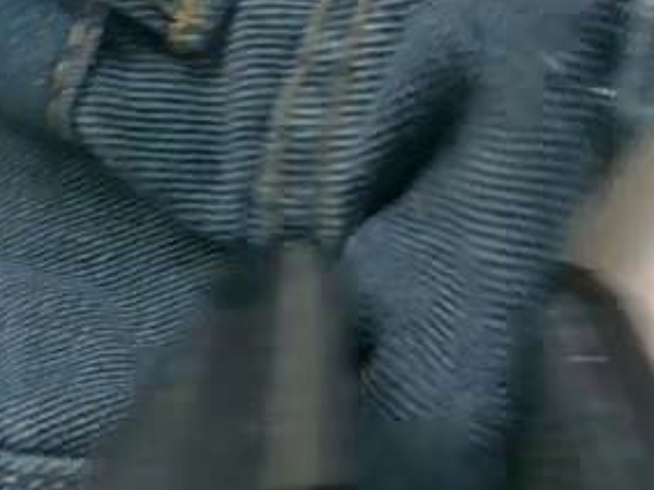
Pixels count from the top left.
Seen from the camera, the spot at pixel x=560, y=229 lies at a depth of 3.1 in.
Seen from the camera, the spot at pixel x=183, y=213 lies at a depth of 4.0 in.
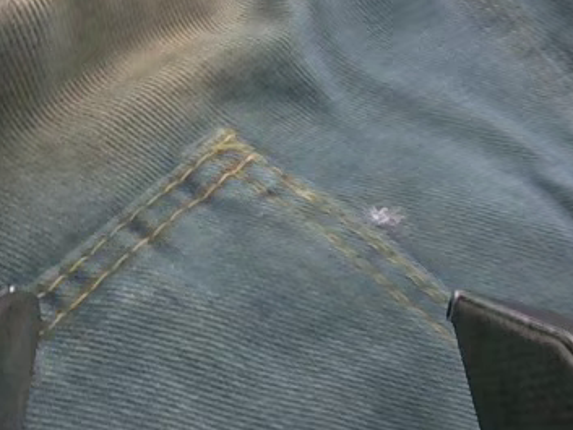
Seen from the camera, the spot at pixel x=357, y=292 lies at a depth of 4.9 in.
Seen from the camera, the spot at pixel x=184, y=33 lies at a depth of 5.6 in.
